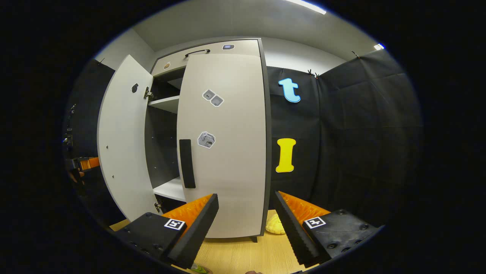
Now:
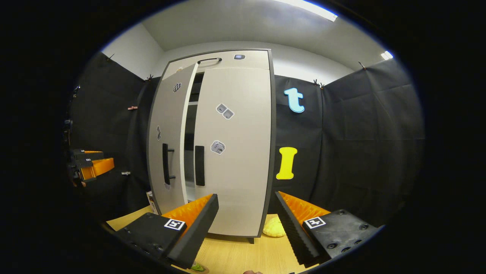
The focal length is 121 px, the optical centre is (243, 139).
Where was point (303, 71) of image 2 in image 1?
[297, 63]
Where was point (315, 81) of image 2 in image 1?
[309, 71]
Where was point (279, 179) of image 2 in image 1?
[278, 172]
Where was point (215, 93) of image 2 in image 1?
[202, 82]
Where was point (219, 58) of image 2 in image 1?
[207, 50]
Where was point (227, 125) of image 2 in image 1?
[216, 113]
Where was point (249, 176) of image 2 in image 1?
[245, 169]
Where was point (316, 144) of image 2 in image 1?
[314, 134]
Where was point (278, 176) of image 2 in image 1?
[277, 169]
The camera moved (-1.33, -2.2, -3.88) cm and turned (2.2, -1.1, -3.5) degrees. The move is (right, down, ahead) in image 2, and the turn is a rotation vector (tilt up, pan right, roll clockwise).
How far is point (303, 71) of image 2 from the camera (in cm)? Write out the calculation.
Match in image 1: (297, 63)
Lens distortion: too large to triangulate
Depth by eye ≈ 106.9 cm
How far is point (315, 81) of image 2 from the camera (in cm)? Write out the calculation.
Match in image 1: (309, 71)
Lens distortion: too large to triangulate
Depth by eye ≈ 102.0 cm
